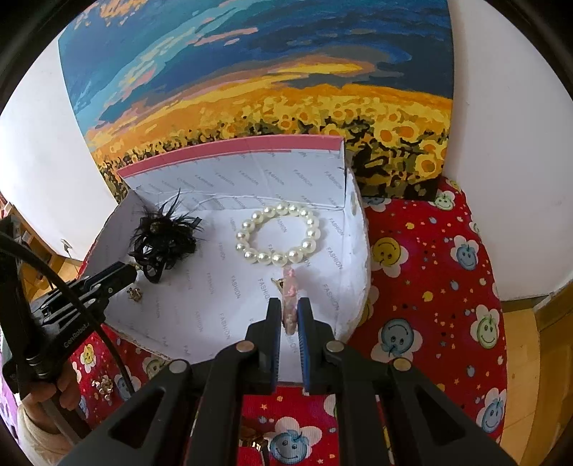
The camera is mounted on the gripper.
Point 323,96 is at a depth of 6.1 inches.
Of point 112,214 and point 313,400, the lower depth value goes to point 313,400.
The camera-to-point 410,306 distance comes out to 5.7 inches.
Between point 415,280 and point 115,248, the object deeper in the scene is point 115,248.
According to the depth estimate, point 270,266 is 7.4 inches from the camera.
